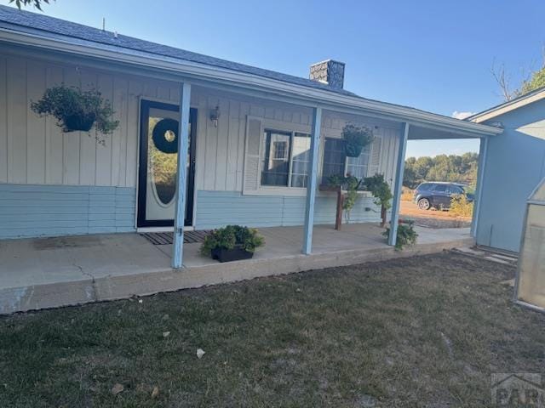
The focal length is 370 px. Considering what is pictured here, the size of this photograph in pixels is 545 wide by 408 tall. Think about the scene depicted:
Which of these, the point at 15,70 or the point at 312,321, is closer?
the point at 312,321

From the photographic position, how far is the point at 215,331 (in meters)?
2.96

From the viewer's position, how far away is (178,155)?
3756 mm

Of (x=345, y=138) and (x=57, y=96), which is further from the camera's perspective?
(x=345, y=138)

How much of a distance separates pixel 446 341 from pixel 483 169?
5005 mm

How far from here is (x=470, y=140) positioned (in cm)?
794

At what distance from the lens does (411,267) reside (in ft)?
17.6

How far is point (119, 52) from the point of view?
10.5 ft

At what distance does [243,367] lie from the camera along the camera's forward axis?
97.9 inches

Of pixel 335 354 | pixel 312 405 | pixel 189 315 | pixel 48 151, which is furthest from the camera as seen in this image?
pixel 48 151

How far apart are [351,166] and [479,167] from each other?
240 centimetres

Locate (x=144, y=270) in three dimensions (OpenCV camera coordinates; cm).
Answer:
(-127, 66, 365)

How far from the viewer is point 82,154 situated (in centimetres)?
485

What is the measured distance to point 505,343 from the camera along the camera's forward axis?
123 inches

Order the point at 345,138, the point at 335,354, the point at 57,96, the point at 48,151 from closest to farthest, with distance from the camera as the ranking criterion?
the point at 335,354
the point at 57,96
the point at 48,151
the point at 345,138

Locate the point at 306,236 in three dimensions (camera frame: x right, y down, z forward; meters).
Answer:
(0.44, 0.42, 4.77)

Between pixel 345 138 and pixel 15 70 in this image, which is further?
pixel 345 138

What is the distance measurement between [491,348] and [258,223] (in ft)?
13.7

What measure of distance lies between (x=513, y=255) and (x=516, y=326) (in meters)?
3.53

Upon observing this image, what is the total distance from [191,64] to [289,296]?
253 cm

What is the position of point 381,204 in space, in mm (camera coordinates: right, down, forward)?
(2193, 9, 7438)

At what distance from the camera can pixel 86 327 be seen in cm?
286

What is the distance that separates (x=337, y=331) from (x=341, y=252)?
2.07m
